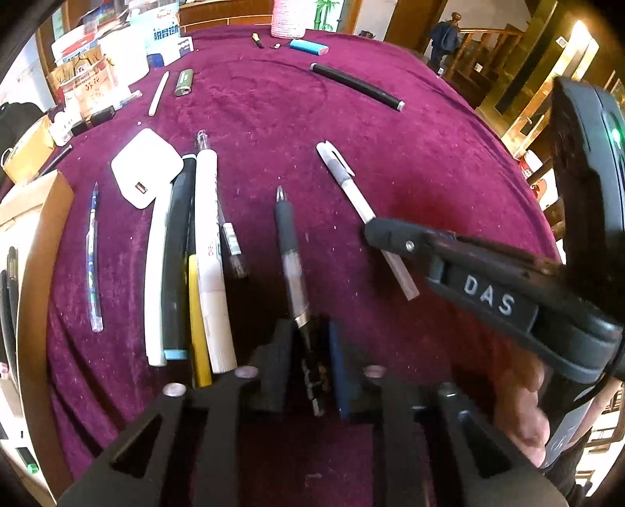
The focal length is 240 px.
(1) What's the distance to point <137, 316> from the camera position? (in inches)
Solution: 4.5 inches.
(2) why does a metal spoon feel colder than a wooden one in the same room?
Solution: Metal conducts heat away from your hand faster than wood does, so it feels colder at the same temperature.
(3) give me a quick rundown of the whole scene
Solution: A gripper reaches over a table covered in purple cloth, with pens and markers scattered and grouped on it. Boxes and other clutter sit along the left side, and a hand holds a black device marked DAS on the right. Behind the table there's a room with wooden furniture and a person in the background.
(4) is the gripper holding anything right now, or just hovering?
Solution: There's a dark pen with a silvery middle between the open jaws, but it doesn't look clamped.
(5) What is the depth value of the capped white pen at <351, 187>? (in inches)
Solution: 6.7 inches.
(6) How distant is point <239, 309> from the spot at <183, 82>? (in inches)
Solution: 11.5 inches.
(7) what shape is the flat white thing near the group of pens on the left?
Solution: It's roughly a square with rounded corners.
